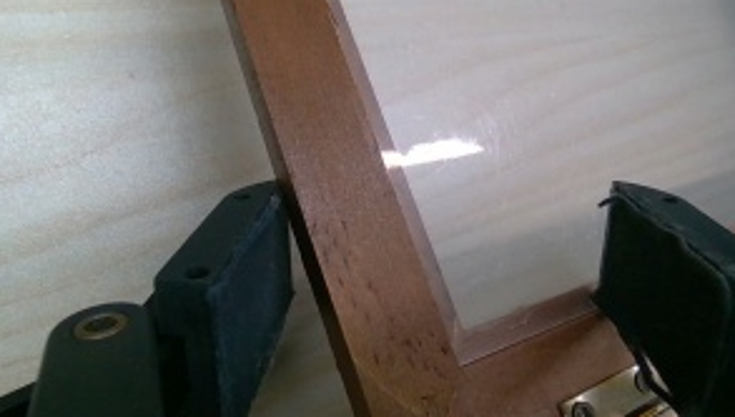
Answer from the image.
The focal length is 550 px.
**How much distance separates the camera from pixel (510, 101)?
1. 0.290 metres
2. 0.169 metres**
2

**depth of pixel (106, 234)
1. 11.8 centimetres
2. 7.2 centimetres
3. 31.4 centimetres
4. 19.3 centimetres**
1

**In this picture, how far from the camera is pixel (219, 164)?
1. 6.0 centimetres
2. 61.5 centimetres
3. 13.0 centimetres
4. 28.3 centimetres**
3

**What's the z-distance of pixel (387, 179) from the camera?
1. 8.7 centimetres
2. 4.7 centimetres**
1

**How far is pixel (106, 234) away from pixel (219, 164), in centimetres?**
2.8 centimetres.

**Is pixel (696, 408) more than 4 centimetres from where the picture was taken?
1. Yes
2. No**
1

